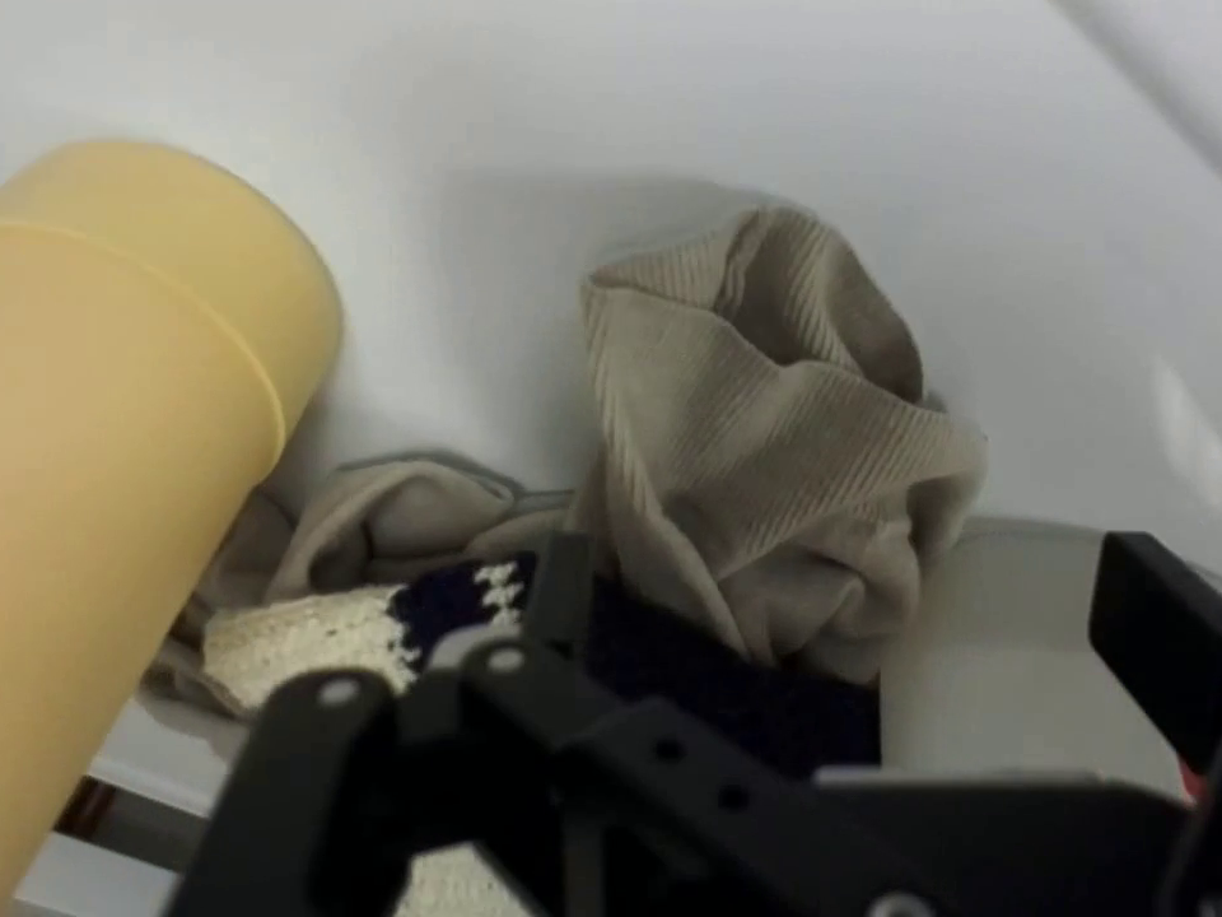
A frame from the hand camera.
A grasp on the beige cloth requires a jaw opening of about 10.7 centimeters.
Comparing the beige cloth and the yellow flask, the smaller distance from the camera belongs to the yellow flask.
